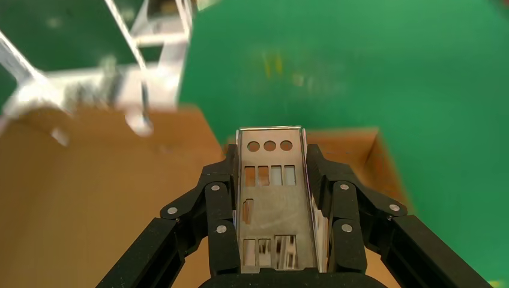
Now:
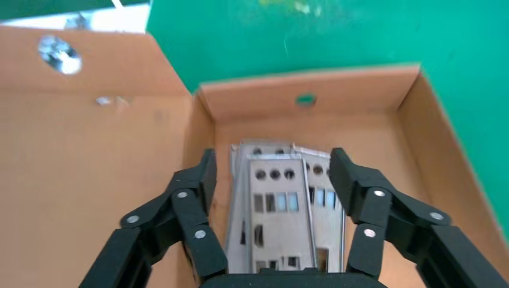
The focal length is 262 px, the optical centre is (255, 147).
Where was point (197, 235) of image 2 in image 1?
on the gripper
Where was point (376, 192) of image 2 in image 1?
on the gripper
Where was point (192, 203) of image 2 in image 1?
on the gripper
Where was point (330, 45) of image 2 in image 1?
[318, 111]
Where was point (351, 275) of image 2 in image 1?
on the gripper
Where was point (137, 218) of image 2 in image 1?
on the gripper
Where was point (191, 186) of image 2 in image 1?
on the gripper
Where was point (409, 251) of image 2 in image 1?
on the gripper
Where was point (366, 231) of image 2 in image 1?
on the gripper
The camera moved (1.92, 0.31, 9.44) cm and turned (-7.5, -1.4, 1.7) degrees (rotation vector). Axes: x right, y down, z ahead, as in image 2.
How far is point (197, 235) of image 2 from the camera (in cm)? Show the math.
In image 1: it moves with the camera, so can't triangulate
Depth by eye ≈ 8.9 cm
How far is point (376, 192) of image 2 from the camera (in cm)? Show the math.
In image 1: it moves with the camera, so can't triangulate
Depth by eye ≈ 11.3 cm
